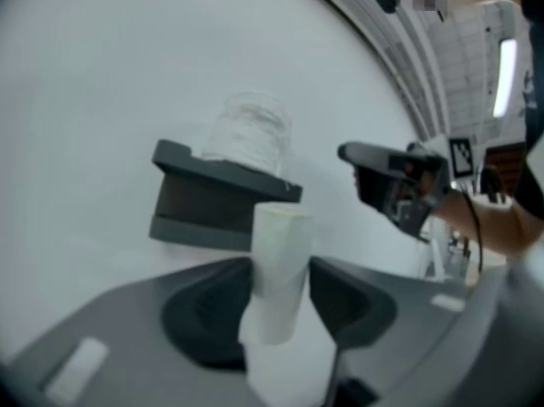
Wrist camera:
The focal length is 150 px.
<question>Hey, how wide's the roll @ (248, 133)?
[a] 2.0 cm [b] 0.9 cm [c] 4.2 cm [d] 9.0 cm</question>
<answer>d</answer>
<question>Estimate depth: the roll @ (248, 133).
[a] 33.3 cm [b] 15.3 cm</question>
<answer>b</answer>
